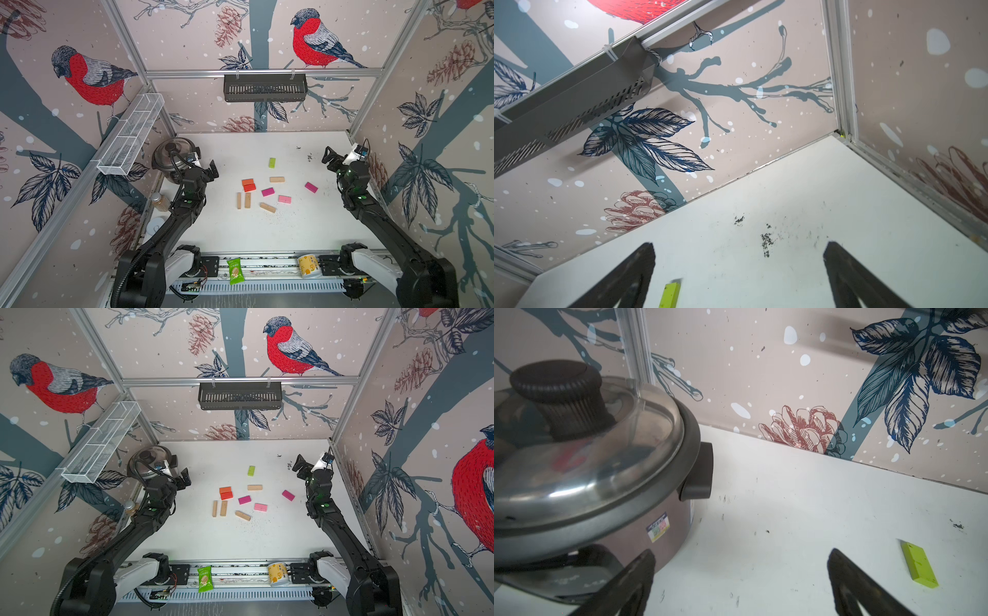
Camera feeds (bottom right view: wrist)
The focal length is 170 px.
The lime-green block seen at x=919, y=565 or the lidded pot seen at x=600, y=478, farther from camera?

The lime-green block, by depth.

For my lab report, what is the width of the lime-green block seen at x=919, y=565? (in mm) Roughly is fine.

Approximately 40 mm.

